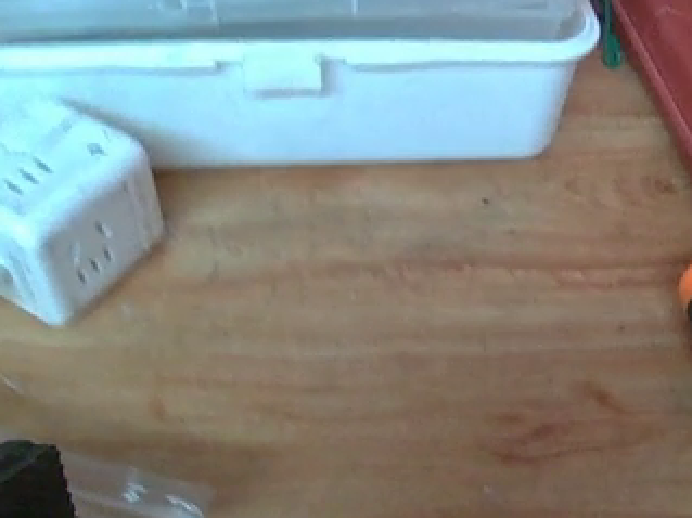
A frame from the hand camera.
What distance is pixel column 276, row 462 from the camera at? Answer in centimetres. The range from the camera to pixel column 276, row 462 is 30.0 centimetres.
What distance separates pixel column 582, row 87 from the camera? Answer in centimetres. In camera coordinates, pixel column 582, row 87 has a depth of 43.1 centimetres.
Depth reading at pixel column 352, row 40? Answer in centimetres. The image puts pixel column 352, row 40 at a depth of 33.4 centimetres.
What's the camera's distance to pixel column 276, row 308? Answer in centimetres. The image puts pixel column 276, row 308 at a depth of 34.1 centimetres.
Which of pixel column 465, row 464 and pixel column 289, row 131 is at the front, depth-wise? Comparing pixel column 465, row 464 and pixel column 289, row 131, the smaller distance from the camera belongs to pixel column 465, row 464.
